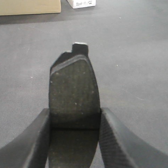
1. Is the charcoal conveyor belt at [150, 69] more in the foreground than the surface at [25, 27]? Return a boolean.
true
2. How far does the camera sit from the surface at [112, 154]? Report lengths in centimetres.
~9.0 centimetres
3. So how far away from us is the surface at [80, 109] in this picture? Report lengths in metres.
~0.116 metres
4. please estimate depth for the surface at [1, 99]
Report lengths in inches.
~18.3 inches
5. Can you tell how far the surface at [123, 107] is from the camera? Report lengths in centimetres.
~44.6 centimetres
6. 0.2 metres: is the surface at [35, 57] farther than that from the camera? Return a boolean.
true
